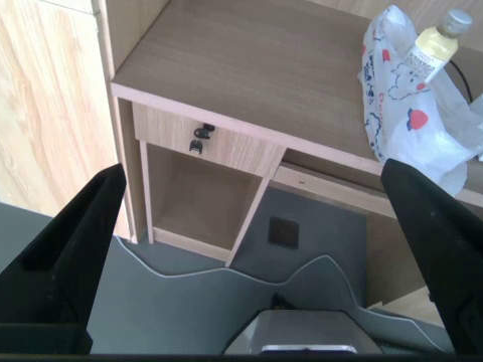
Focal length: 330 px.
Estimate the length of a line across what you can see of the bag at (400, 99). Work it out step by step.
Real size ~ 29.1 cm
Edge pixels: (362, 48), (464, 182)
Size in the image = sqrt((464 - 362)**2 + (182 - 48)**2) = 168 px
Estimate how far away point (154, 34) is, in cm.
62.9
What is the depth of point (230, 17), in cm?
70.7
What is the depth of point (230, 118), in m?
0.539
